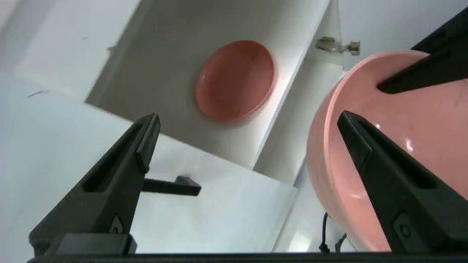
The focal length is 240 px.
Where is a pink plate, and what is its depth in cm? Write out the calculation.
Pixel: (236, 77)
Opposite edges: (204, 112), (266, 50)
Apparent span = √((266 − 204)² + (112 − 50)²) = 88 px
Real span ≈ 16.4 cm
Distance from the camera = focal length × real span ÷ apparent span = 240 × 16.4 ÷ 88 = 44.7 cm
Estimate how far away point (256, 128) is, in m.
0.42
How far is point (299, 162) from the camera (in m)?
0.64
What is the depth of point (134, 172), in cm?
9.7
